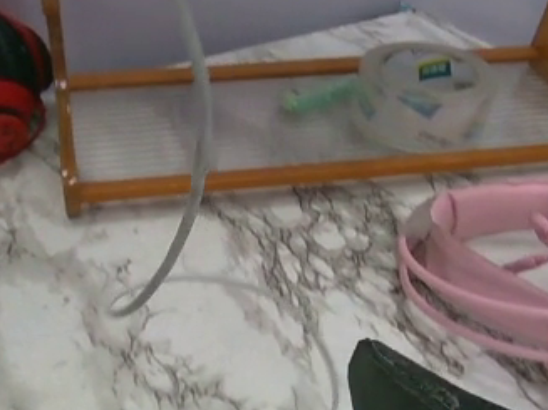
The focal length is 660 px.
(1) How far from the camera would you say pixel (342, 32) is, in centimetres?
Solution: I'd estimate 78.2cm.
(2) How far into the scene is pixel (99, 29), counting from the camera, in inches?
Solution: That's 25.8in.
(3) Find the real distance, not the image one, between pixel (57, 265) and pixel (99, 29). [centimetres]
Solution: approx 30.8cm
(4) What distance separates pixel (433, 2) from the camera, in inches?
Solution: Roughly 33.4in.
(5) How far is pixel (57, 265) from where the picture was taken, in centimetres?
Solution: The camera is 43.6cm from pixel (57, 265).
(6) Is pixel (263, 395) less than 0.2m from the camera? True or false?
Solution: false
